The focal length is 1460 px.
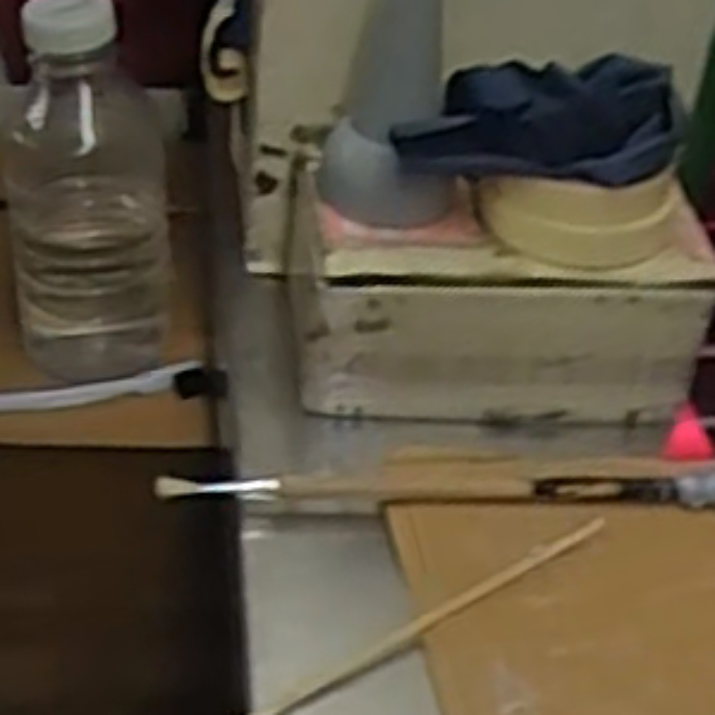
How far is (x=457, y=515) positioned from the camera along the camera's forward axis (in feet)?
2.278

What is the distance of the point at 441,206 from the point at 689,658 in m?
0.244

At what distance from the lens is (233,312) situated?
85.1 cm

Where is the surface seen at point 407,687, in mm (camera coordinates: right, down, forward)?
(20, 137, 611)

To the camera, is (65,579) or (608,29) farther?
(65,579)

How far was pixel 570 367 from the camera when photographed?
0.739 metres

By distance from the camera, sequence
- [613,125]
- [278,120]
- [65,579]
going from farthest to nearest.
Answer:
[65,579], [278,120], [613,125]

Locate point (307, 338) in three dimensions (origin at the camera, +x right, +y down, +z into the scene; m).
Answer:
(-0.025, -0.009, 0.717)

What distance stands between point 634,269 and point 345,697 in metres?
0.253

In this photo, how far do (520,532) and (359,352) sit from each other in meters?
0.116

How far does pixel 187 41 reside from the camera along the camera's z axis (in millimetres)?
1065

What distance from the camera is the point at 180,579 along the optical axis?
3.037 ft

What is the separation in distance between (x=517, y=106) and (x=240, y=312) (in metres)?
0.236

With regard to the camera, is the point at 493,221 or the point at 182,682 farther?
the point at 182,682

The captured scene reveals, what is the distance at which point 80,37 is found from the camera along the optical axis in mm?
764

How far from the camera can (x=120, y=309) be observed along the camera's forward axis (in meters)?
0.874

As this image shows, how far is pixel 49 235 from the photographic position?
0.832m

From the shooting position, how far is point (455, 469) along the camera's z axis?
2.329ft

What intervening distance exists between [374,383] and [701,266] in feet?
0.548

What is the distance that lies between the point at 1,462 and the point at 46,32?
0.246 m

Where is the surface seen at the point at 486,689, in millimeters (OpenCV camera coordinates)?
(52, 137, 610)

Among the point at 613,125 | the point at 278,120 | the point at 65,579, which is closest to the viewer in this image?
the point at 613,125

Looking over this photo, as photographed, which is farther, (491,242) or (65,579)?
(65,579)
